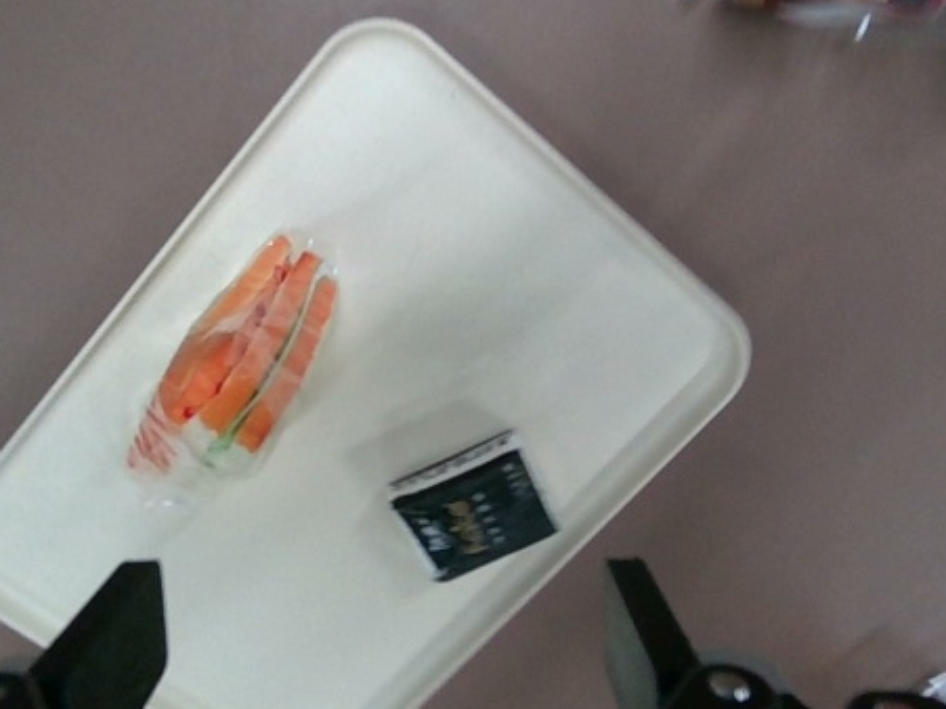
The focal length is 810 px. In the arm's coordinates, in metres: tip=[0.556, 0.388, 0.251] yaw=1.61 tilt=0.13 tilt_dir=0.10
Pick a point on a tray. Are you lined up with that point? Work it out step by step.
Tray: at (454, 242)
Going straight down, the gripper lands at: (418, 269)
Gap right in the image ≈ 0.019 m
Gap up in the image ≈ 0.013 m
Image right, in the arm's axes = (cos(yaw), sin(yaw)) = (cos(1.61), sin(1.61)) = (-0.039, 0.999)
Image up, in the arm's axes = (-sin(yaw), cos(yaw)) = (-0.999, -0.039)
Move = gap right × image right + gap up × image up = 0.019 × (-0.039, 0.999) + 0.013 × (-0.999, -0.039) = (-0.014, 0.018) m
Goal = tip + move = (0.556, 0.388) + (-0.014, 0.018) = (0.542, 0.406) m
Distance to move = √((-0.014)² + 0.018²) = 0.023 m
Lined up (within 0.02 m)? 0.023 ≥ 0.02, so no
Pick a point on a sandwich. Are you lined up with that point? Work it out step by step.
Sandwich: at (238, 357)
Going straight down, the gripper lands at: (418, 269)
Gap right in the image ≈ -0.071 m
Gap up in the image ≈ -0.015 m
Image right, in the arm's axes = (cos(yaw), sin(yaw)) = (cos(1.61), sin(1.61)) = (-0.039, 0.999)
Image up, in the arm's axes = (-sin(yaw), cos(yaw)) = (-0.999, -0.039)
Move = gap right × image right + gap up × image up = -0.071 × (-0.039, 0.999) + (-0.015) × (-0.999, -0.039) = (0.018, -0.070) m
Goal = tip + move = (0.556, 0.388) + (0.018, -0.070) = (0.574, 0.318) m
Distance to move = √(0.018² + (-0.070)²) = 0.072 m
Lined up (within 0.02 m)? 0.072 ≥ 0.02, so no
